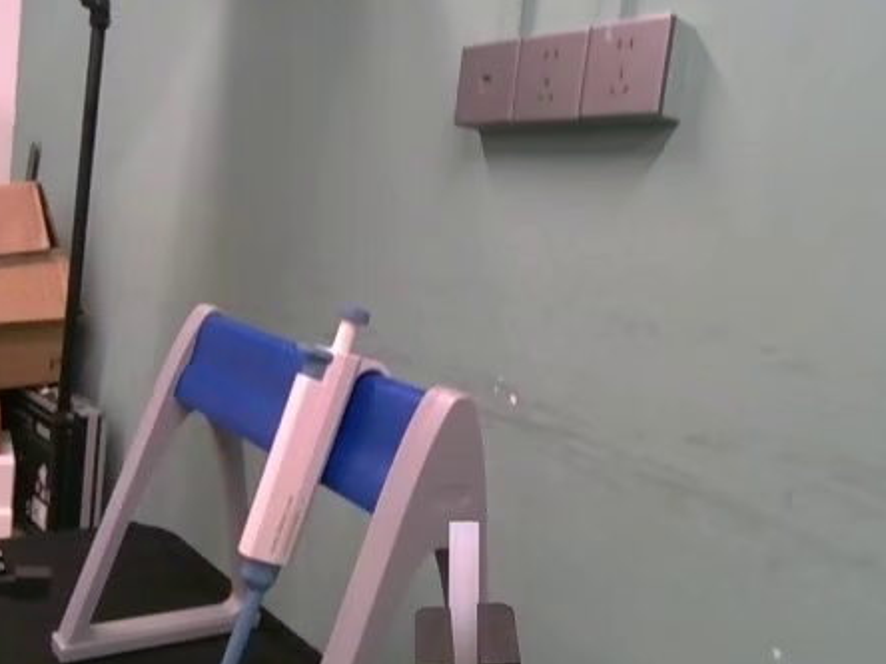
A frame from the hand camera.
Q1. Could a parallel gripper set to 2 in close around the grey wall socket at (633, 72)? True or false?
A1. False

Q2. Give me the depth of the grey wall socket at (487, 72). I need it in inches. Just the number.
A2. 33.0

